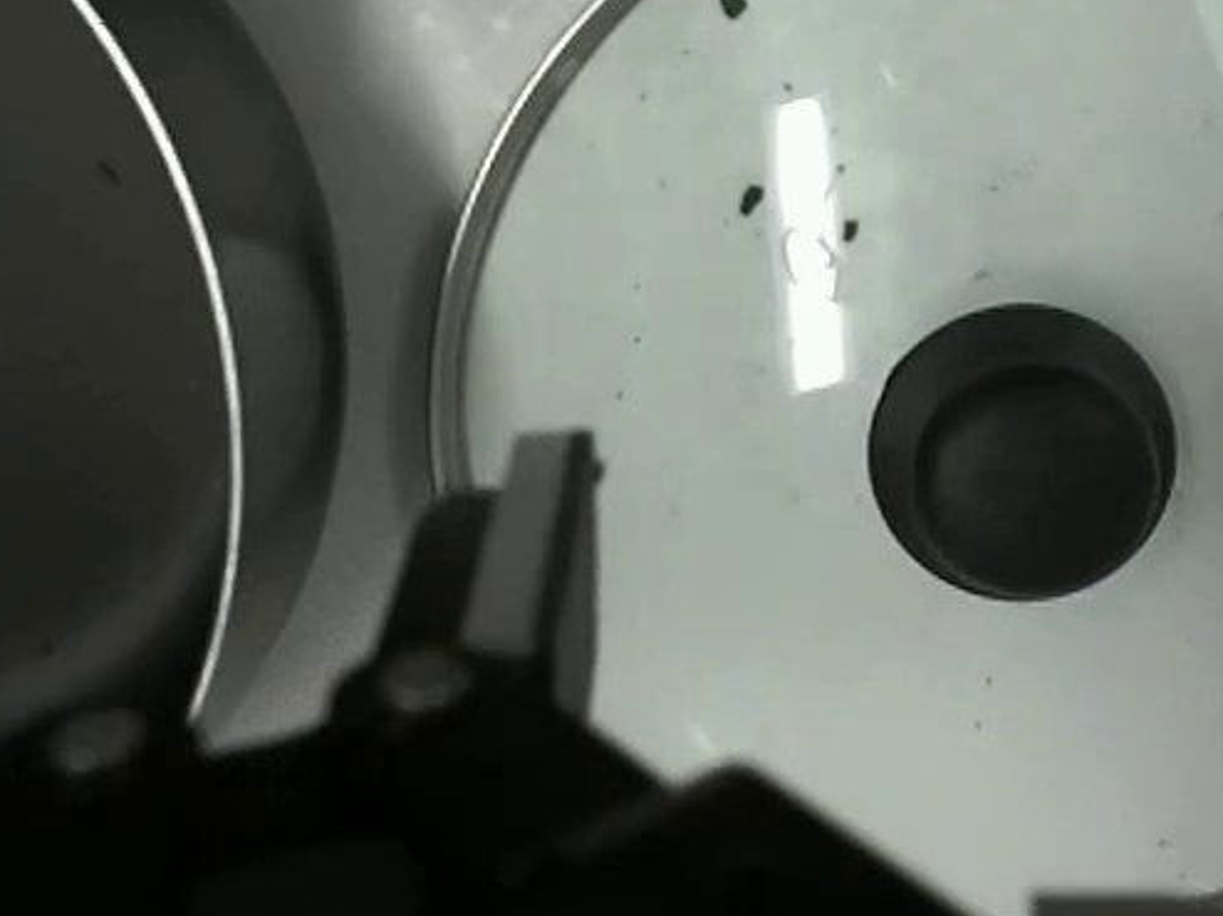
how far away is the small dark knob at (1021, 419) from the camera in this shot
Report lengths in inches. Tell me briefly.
The small dark knob at (1021, 419) sits about 13.0 inches away.
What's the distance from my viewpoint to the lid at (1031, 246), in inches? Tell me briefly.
Around 15.0 inches.
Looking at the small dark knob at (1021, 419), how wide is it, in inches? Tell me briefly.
2.2 inches
